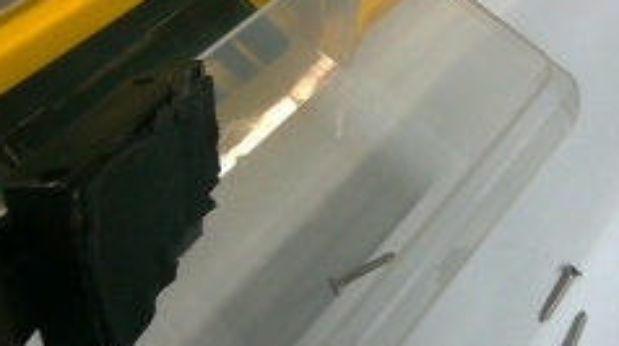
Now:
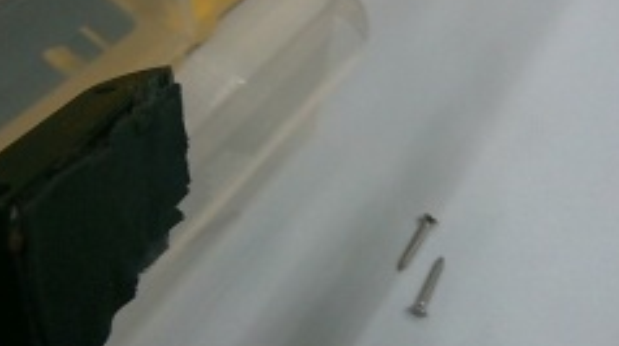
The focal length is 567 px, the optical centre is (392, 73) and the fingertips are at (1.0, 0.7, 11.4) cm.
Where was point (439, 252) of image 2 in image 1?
[582, 305]
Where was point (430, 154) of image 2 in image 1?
[573, 199]
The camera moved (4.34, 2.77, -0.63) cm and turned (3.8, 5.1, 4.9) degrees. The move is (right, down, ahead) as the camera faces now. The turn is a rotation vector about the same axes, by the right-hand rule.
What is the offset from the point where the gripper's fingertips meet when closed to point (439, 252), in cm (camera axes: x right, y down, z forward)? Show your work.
Same point in image 1: (582, 305)
Lens distortion: small
Corrected for the turn = (582, 305) rotated by (-3.8, -5.1, -4.9) degrees = (552, 328)
Parallax in x = 552 - 439 = 113 px
Pixels from centre = 552 - 392 = 160 px
Depth = (focal length · move right - pixels from centre · move ahead) / parallax = (567 · 4.34 - 160 · (-0.63)) / 113 = (2460.78 - (-100.8)) / 113 = 2561.58 / 113 = 22.7 cm
Right of the camera = (x - centre x) · depth / focal length = (439 - 392) · 22.7 / 567 = 1.9 cm
Down from the camera = (y - centre y) · depth / focal length = (252 - 73) · 22.7 / 567 = 7.2 cm
From the fingertips = (right, down, depth) - fingertips = (1.9, 7.2, 22.7) - (1.0, 0.7, 11.4) = (0.9, 6.5, 11.3) cm
Is that point where the fingertips would close? no
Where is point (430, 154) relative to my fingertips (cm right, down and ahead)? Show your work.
Same point in image 1: (573, 199)
Lens distortion: small
Corrected for the turn = (573, 199) rotated by (-3.8, -5.1, -4.9) degrees = (533, 222)
Parallax in x = 533 - 430 = 103 px
Pixels from centre = 533 - 392 = 141 px
Depth = (focal length · move right - pixels from centre · move ahead) / parallax = (567 · 4.34 - 141 · (-0.63)) / 103 = (2460.78 - (-88.83)) / 103 = 2549.61 / 103 = 24.8 cm
Right of the camera = (x - centre x) · depth / focal length = (430 - 392) · 24.8 / 567 = 1.7 cm
Down from the camera = (y - centre y) · depth / focal length = (154 - 73) · 24.8 / 567 = 3.5 cm
From the fingertips = (right, down, depth) - fingertips = (1.7, 3.5, 24.8) - (1.0, 0.7, 11.4) = (0.7, 2.8, 13.4) cm
Is that point where the fingertips would close? no
